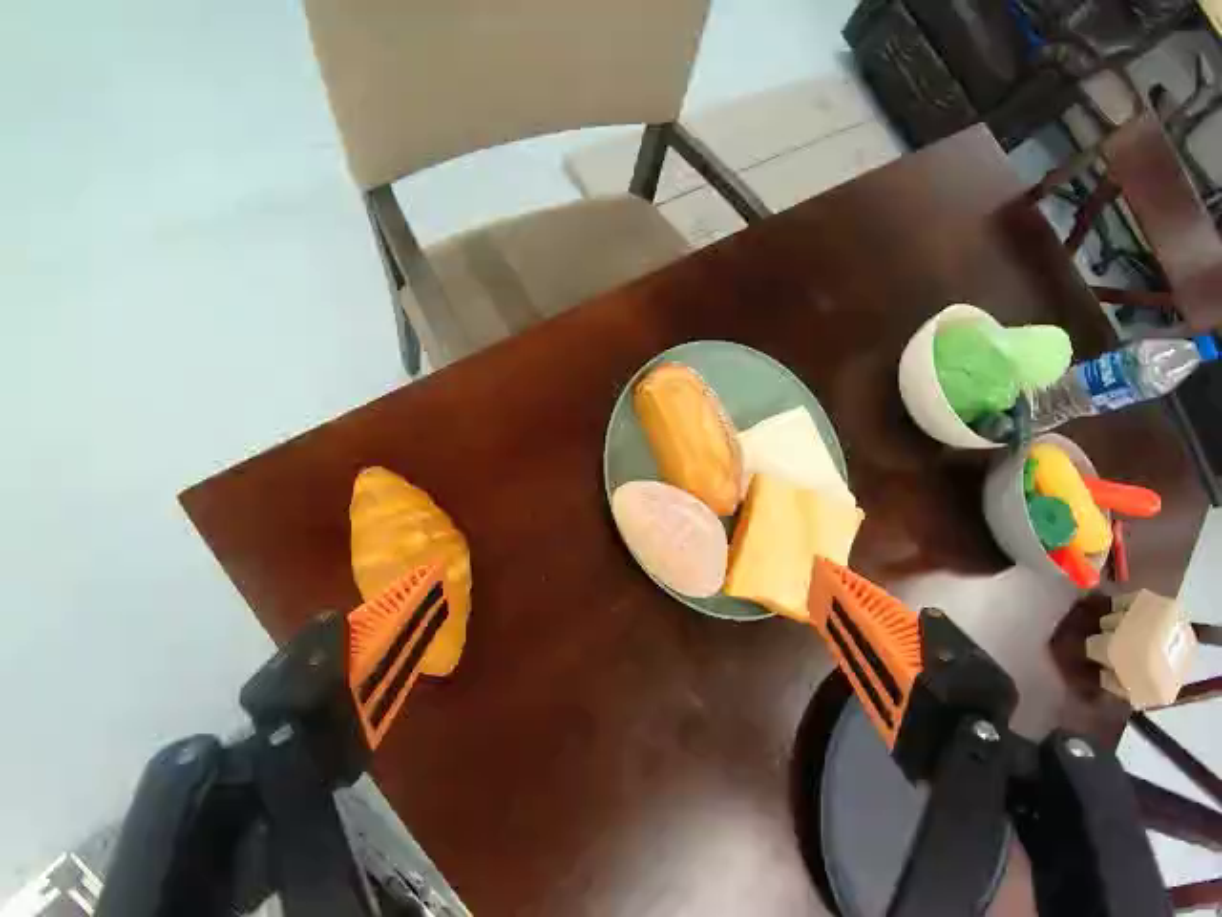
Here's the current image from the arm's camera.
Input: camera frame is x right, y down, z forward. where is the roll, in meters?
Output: (0.047, -0.032, 0.364)
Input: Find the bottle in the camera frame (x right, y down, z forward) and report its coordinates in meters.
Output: (0.544, -0.109, 0.497)
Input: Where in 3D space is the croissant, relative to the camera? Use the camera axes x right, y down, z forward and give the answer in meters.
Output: (-0.151, 0.034, 0.289)
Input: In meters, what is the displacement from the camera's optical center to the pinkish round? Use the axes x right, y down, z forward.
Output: (0.030, 0.048, 0.338)
